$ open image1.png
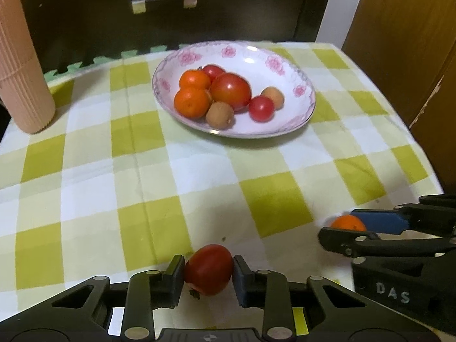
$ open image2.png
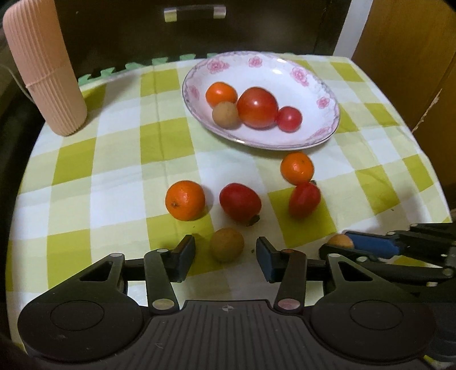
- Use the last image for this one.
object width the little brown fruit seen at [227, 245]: 3 centimeters.
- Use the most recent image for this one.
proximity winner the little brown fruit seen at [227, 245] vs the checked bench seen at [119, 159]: The little brown fruit.
